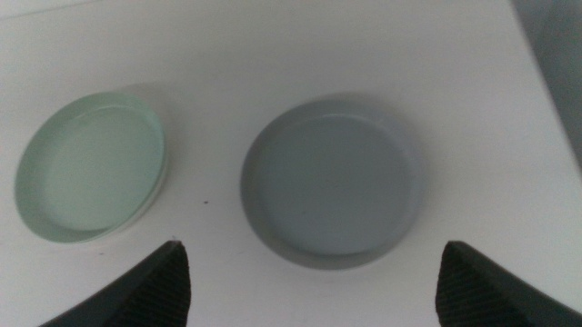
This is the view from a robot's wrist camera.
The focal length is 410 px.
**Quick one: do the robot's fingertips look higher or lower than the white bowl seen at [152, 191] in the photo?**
lower

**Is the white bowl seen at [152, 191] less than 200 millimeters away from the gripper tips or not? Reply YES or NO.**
NO

